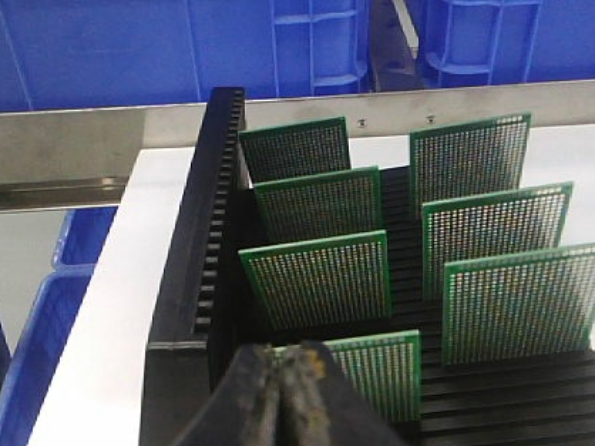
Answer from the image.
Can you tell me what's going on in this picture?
Several green perforated boards stand upright in a black slotted rack on a white surface, with blue plastic bins behind and to the left, and a dark, blurry gripper at the bottom.
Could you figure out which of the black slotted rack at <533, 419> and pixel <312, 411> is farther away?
black slotted rack at <533, 419>
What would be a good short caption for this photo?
Green perforated boards in a black rack
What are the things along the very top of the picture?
They are blue plastic bins.
